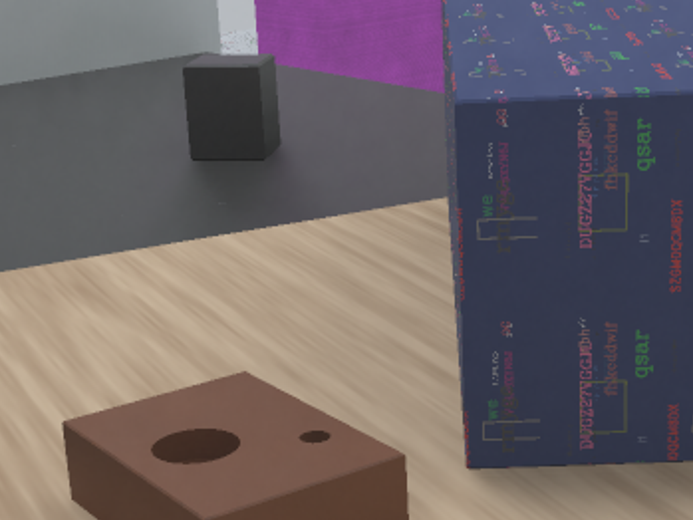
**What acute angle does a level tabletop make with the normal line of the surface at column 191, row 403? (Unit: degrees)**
90

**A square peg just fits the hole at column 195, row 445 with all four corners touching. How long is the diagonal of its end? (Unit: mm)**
21

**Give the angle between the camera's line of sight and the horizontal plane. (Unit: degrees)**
16

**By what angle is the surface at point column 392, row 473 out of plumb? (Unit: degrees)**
0

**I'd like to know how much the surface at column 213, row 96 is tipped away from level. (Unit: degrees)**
90

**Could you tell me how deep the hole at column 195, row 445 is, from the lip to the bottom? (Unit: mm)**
8

